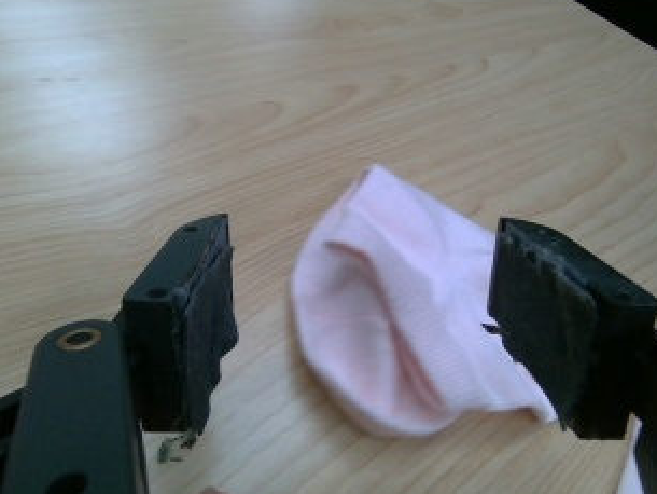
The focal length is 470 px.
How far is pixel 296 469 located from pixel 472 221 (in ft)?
0.422

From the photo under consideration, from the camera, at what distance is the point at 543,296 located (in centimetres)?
8.6

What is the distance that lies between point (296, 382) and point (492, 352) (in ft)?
0.188

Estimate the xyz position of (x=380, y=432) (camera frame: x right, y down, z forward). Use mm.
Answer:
(15, 52, 132)

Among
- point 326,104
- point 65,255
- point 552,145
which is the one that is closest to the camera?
point 65,255

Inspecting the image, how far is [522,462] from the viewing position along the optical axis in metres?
0.139

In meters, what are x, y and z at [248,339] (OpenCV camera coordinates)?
(-0.024, 0.028, 0.142)

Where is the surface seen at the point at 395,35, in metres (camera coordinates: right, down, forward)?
(0.043, -0.137, 0.304)

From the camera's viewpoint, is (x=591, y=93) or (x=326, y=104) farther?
(x=591, y=93)

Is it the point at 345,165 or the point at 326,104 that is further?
the point at 326,104

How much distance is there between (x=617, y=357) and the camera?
0.072 metres

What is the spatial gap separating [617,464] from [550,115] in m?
0.207

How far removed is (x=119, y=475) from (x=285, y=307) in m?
0.106

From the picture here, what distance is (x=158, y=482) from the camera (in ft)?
0.359

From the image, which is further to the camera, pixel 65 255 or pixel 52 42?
pixel 52 42

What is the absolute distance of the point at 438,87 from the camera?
0.896ft

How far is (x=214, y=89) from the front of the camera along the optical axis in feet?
0.716

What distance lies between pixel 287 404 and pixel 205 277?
0.065 meters

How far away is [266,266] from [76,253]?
0.060 meters

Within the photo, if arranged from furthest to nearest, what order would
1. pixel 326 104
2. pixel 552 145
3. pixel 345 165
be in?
pixel 552 145 → pixel 326 104 → pixel 345 165

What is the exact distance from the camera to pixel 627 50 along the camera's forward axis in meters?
0.400

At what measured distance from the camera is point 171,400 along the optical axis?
7.4 centimetres

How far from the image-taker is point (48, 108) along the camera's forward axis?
0.601 feet
